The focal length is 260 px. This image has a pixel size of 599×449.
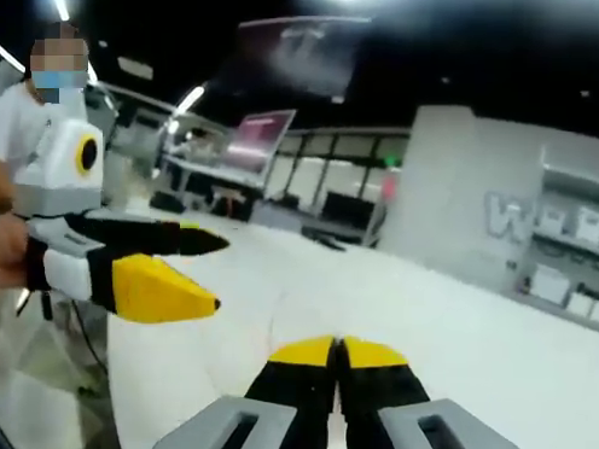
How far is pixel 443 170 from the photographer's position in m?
2.646

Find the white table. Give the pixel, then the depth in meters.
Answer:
(509, 354), 0.259 meters

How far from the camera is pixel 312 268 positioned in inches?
20.35

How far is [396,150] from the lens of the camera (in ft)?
12.650

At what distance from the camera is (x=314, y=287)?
1.297 ft

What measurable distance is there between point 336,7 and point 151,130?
173.15 inches

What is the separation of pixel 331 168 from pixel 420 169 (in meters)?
2.103

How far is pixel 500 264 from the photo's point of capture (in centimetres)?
206.6

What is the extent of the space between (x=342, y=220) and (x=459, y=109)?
218.4cm

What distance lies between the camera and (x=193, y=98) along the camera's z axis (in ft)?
15.584

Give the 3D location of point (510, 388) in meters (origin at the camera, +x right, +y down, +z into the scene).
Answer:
(0.223, 0.187, 0.164)

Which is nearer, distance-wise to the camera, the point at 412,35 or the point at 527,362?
the point at 527,362

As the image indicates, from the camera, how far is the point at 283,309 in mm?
283

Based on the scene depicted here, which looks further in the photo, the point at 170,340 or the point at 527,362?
the point at 527,362

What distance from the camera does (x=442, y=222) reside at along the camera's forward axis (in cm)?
259.8

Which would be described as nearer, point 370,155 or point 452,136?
point 452,136

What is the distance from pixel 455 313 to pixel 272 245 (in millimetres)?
450

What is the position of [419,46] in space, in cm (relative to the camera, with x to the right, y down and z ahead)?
(119.8, -189.4, 199.1)
